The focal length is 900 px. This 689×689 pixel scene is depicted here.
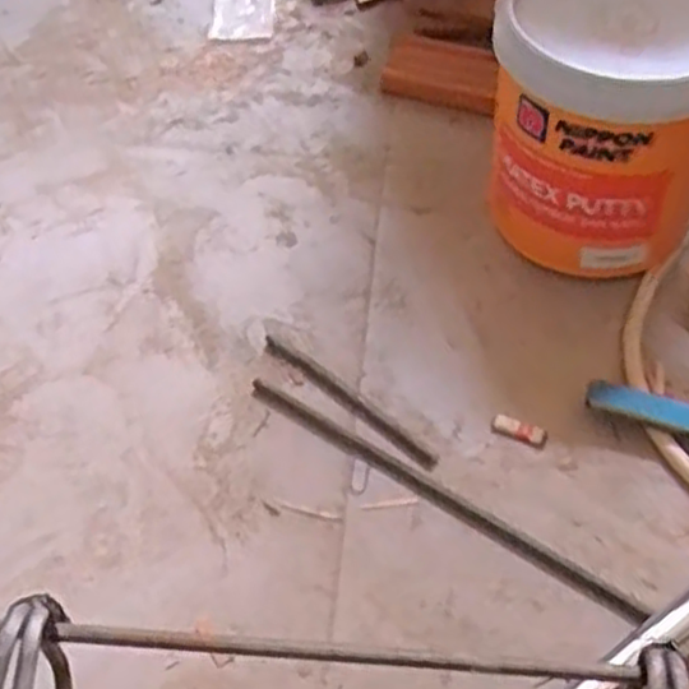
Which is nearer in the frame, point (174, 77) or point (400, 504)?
point (400, 504)

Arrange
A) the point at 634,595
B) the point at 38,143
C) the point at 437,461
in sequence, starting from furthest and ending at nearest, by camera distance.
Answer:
the point at 38,143, the point at 437,461, the point at 634,595

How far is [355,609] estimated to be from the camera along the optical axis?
1.658 feet

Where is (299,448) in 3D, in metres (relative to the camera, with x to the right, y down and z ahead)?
(-0.028, 0.065, 0.566)

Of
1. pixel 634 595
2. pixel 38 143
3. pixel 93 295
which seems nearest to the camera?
pixel 634 595

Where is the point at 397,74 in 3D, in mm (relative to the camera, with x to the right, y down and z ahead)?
(45, -229, 754)

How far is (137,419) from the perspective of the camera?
1.919 ft

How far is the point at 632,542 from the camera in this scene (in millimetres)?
528

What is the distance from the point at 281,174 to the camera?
700 millimetres

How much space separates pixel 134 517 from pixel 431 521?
0.177 m

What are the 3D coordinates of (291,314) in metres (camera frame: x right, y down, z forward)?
(-0.036, -0.021, 0.617)

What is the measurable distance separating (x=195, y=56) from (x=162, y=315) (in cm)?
27.3

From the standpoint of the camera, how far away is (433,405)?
1.896 feet

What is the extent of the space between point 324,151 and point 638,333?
0.938 feet

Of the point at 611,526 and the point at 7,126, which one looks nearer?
the point at 611,526

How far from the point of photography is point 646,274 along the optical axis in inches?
24.60

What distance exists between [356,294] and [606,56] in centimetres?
22.5

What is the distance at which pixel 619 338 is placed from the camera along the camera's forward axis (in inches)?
23.72

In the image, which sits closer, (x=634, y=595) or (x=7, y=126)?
(x=634, y=595)

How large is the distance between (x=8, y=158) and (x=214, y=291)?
0.221 meters

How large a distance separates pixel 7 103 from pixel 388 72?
31.9 cm

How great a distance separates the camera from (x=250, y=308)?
626mm

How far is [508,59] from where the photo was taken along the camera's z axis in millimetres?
560
